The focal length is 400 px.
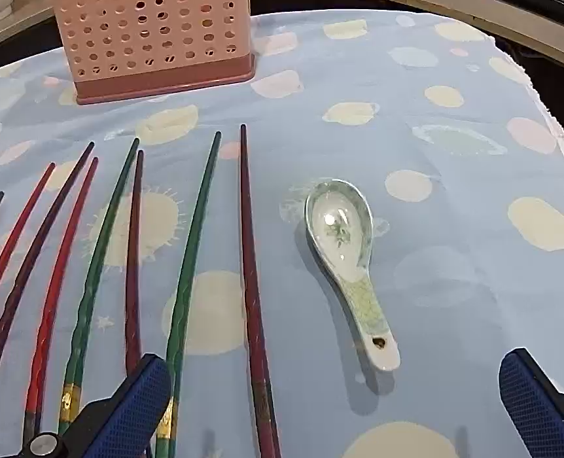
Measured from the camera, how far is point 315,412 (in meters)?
0.158

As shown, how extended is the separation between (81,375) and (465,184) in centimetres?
25.2

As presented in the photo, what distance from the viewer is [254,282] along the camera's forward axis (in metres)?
0.206

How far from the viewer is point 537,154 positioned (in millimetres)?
270

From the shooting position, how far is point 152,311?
202mm

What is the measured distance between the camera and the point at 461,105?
0.313 m

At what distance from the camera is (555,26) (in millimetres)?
529

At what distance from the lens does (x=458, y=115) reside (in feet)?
0.993

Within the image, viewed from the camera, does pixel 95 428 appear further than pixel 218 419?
No

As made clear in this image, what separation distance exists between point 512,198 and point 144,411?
242 millimetres

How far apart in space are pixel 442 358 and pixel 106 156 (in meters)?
0.276

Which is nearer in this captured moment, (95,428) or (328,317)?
(95,428)

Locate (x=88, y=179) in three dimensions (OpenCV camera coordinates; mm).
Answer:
(-146, -37, 279)

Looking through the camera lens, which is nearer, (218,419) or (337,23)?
(218,419)

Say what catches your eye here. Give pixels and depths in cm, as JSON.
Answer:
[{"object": "perforated pink plastic holder", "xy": [152, 15], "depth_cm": 30.7}, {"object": "white ceramic soup spoon", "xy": [351, 264], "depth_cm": 20.5}]

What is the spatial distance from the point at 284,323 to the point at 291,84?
8.89 inches

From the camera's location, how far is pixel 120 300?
20.7 cm

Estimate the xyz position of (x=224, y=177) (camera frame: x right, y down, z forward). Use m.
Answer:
(-0.039, -0.034, 0.268)
